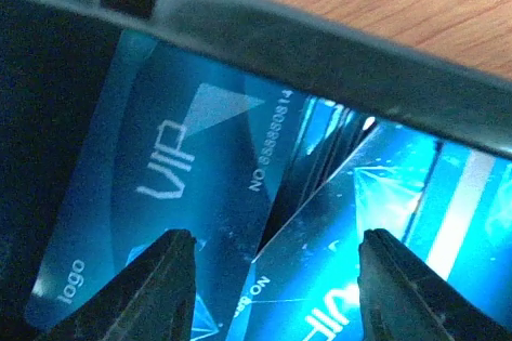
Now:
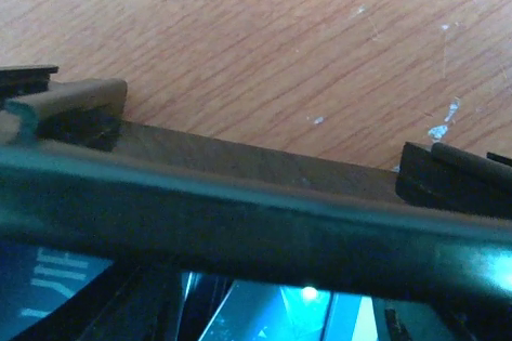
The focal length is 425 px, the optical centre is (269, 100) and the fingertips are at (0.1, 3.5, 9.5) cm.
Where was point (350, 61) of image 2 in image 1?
[451, 16]
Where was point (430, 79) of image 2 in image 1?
out of view
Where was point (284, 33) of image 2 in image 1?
out of view
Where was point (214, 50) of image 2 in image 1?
out of view
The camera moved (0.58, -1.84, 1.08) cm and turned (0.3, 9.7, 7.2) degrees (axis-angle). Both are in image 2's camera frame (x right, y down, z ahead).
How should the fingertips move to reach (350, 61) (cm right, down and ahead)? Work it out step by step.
Same point in image 1: (451, 16)
Lens distortion: small
With the camera's turn undone = (451, 16) rotated by (-0.3, -9.7, -7.2) degrees = (360, 6)
Shift in y = 6 - 61 = -55 px
Pixels from centre = 6 - 100 = -94 px
Depth = (focal length × move down - pixels from centre × move ahead) / shift = (425 × (-1.84) - (-94) × 1.08) / (-55) = (-782 - (-101.52)) / (-55) = -680.48 / (-55) = 12.4 cm
Right of the camera = (x - centre x) × depth / focal length = (350 - 269) × 12.4 / 425 = 2.4 cm
Down from the camera = (y - centre y) × depth / focal length = (61 - 100) × 12.4 / 425 = -1.1 cm
From the fingertips = (right, down, depth) - fingertips = (2.4, -1.1, 12.4) - (0.1, 3.5, 9.5) = (2.3, -4.6, 2.9) cm
Would closing now pinch that exact spot? no
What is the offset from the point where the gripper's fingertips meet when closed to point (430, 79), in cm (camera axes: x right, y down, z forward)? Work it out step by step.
Same point in image 1: out of view, so can't triangulate
Depth by eye ≈ 12.7 cm
Right of the camera = (x - centre x) × depth / focal length = (430 - 269) × 12.7 / 425 = 4.8 cm
Down from the camera = (y - centre y) × depth / focal length = (79 - 100) × 12.7 / 425 = -0.6 cm
From the fingertips = (right, down, depth) - fingertips = (4.8, -0.6, 12.7) - (0.1, 3.5, 9.5) = (4.7, -4.1, 3.2) cm
Would closing now pinch that exact spot? no
